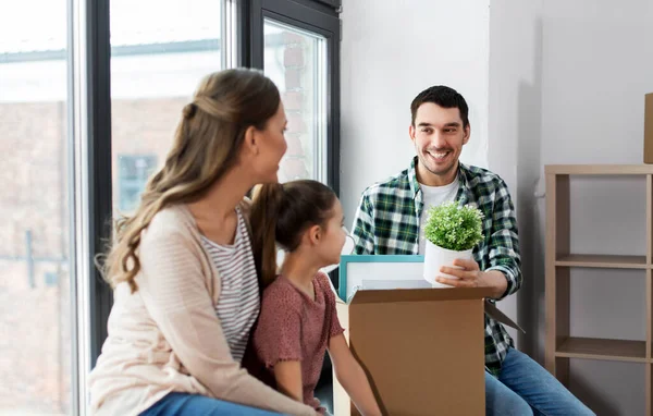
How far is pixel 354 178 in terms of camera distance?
3.19 m

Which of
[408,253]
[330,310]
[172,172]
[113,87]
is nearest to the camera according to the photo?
[172,172]

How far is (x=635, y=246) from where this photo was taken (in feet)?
9.63

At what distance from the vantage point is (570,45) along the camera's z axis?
9.75ft

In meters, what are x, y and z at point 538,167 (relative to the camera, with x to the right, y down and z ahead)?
(0.81, -0.16, 3.02)

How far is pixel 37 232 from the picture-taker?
183cm

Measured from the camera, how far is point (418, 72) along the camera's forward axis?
119 inches

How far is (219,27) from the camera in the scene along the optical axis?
8.32ft

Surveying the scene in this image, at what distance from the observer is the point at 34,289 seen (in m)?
1.84

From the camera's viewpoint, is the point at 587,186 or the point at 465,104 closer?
the point at 465,104

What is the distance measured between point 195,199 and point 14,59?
25.8 inches

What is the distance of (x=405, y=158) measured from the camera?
10.1 ft

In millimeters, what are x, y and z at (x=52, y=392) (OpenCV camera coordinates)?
(-667, 450, 1915)

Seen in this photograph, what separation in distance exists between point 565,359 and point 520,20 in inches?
50.4

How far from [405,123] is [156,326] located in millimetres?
1874

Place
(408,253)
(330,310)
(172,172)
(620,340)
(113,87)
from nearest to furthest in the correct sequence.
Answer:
1. (172,172)
2. (330,310)
3. (113,87)
4. (408,253)
5. (620,340)

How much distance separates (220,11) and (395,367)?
4.53ft

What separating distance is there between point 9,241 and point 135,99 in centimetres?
53

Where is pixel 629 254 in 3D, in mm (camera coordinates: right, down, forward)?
(1137, 174, 2947)

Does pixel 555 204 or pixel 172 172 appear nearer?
pixel 172 172

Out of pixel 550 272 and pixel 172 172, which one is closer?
pixel 172 172

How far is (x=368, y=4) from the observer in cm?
311

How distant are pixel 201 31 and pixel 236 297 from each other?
1.24 metres
